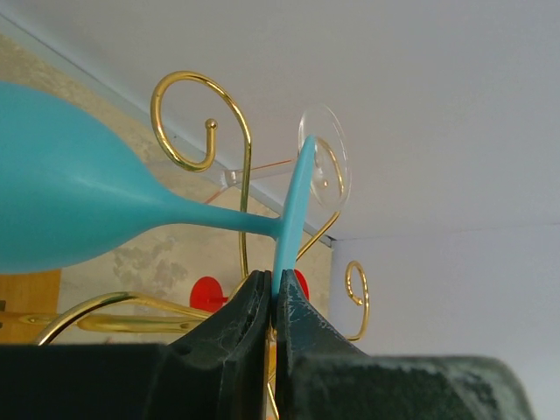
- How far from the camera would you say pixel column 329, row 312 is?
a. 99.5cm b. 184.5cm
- a
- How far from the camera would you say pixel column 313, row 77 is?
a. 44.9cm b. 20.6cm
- a
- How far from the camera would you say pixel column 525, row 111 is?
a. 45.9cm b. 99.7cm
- a
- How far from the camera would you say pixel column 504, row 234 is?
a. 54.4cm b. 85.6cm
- b
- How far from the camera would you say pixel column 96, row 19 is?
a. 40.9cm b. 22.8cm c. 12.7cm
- a
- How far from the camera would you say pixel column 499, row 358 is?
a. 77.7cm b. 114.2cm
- a
